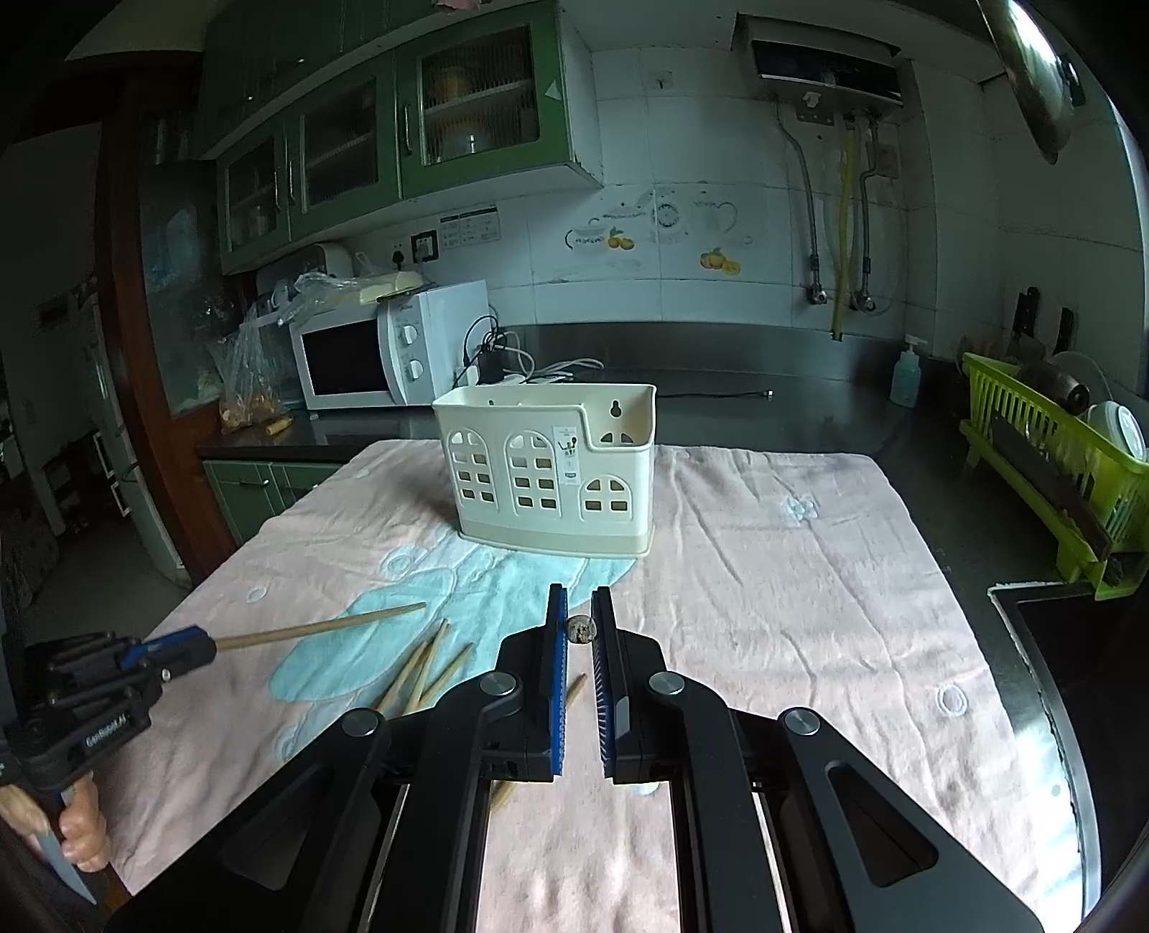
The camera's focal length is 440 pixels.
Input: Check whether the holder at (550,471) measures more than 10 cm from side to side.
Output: yes
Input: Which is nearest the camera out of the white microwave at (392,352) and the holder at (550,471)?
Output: the holder
